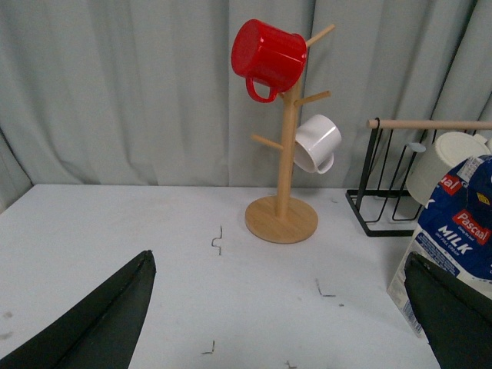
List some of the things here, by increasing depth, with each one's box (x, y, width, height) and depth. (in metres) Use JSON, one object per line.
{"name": "red mug", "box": [231, 19, 76, 84], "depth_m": 0.345}
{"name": "white mug", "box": [406, 131, 84, 74], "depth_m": 0.429}
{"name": "white mug", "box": [294, 115, 47, 59], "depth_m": 0.465}
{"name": "wooden mug tree", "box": [245, 25, 89, 219], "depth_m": 0.527}
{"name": "black wire dish rack", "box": [346, 118, 146, 119], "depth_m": 0.570}

